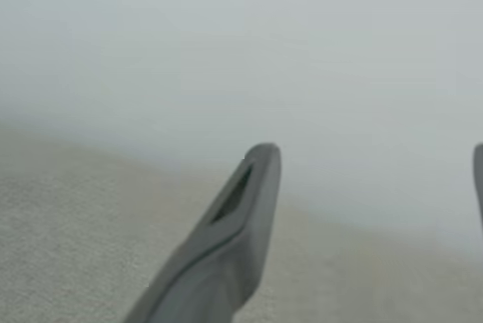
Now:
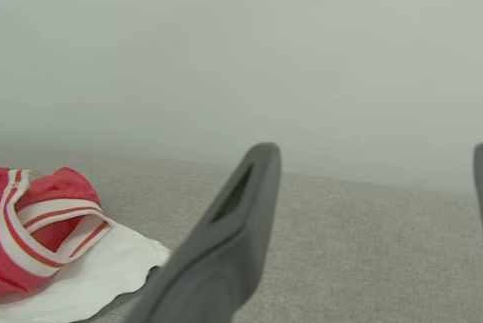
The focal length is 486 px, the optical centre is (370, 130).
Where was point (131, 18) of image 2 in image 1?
[183, 34]
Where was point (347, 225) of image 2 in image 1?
[343, 281]
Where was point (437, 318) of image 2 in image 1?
out of view
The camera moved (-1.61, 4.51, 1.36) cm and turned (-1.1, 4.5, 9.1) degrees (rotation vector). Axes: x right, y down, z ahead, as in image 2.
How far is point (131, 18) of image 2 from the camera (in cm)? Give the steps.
Match in image 1: (183, 34)
Lens distortion: small
With the camera's turn undone = (183, 34) rotated by (1.1, -4.5, -9.1) degrees = (123, 56)
Shift in y = 56 - 18 = 38 px
Pixels from centre = 56 - 130 = -74 px
Depth = (focal length * move down - pixels from centre * move ahead) / shift = (486 * 4.51 - (-74) * 1.36) / 38 = (2191.86 - (-100.64)) / 38 = 2292.5 / 38 = 60.3 cm
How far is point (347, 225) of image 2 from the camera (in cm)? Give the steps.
Match in image 1: (343, 281)
Lens distortion: small
With the camera's turn undone = (343, 281) rotated by (1.1, -4.5, -9.1) degrees = (328, 277)
Shift in y = 277 - 225 = 52 px
Pixels from centre = 277 - 130 = 147 px
Depth = (focal length * move down - pixels from centre * move ahead) / shift = (486 * 4.51 - 147 * 1.36) / 52 = (2191.86 - 199.92) / 52 = 1991.94 / 52 = 38.3 cm
